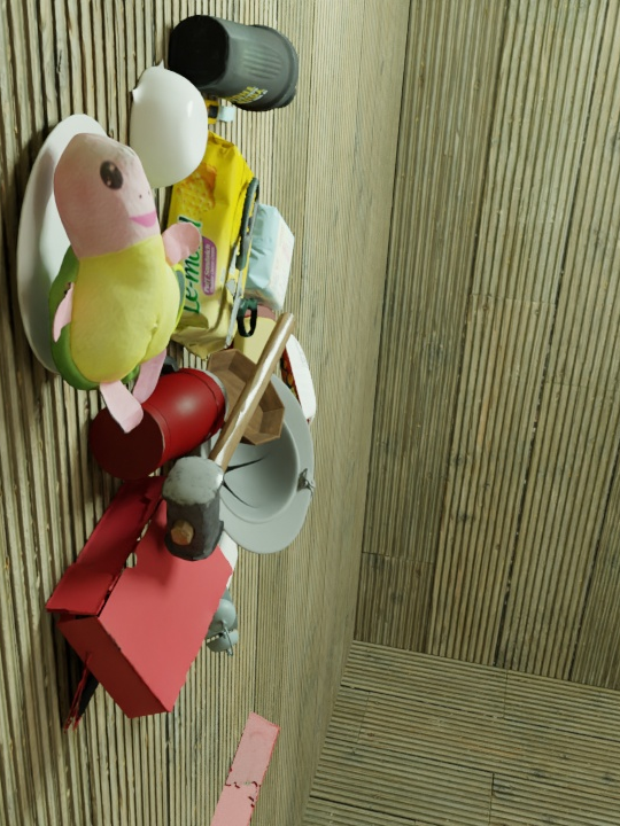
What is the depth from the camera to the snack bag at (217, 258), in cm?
116.9
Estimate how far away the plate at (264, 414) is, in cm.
126.5
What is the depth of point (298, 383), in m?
1.436
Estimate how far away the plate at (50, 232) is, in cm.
86.0
